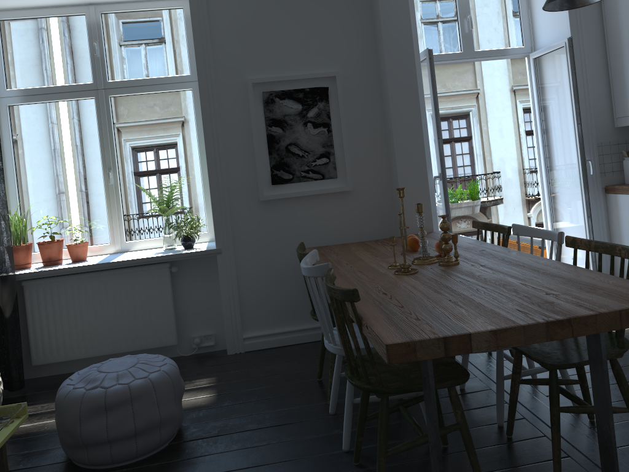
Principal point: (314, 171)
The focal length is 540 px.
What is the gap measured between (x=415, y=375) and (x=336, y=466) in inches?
23.9

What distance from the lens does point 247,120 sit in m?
3.95

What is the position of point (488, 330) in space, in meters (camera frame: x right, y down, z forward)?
(0.53, 0.48, 1.64)

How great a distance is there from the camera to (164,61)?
4.35 meters

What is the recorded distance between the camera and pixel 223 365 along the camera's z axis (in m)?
3.67

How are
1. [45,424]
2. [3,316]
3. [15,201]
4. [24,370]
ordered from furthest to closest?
[15,201] > [24,370] > [3,316] > [45,424]

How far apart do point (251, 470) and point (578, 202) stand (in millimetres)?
13403

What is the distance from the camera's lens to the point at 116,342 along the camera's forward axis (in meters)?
3.83

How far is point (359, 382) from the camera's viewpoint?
79.7 inches

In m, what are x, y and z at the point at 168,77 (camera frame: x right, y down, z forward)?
(-1.17, -0.76, 4.34)

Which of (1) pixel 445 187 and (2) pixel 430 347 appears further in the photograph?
(1) pixel 445 187

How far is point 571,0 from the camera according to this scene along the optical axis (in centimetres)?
361

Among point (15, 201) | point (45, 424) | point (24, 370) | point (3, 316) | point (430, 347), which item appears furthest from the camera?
point (15, 201)

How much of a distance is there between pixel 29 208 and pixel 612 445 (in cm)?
406

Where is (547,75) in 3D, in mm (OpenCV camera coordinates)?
(6848, -2824, 15889)

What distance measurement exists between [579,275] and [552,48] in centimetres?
277

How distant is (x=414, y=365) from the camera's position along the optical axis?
2.13m

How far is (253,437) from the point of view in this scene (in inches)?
103

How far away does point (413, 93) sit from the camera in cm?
391

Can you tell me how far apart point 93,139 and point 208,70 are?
116 cm

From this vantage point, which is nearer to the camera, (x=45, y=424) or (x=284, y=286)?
(x=45, y=424)

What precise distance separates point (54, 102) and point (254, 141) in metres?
1.66

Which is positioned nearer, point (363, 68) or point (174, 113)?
point (363, 68)
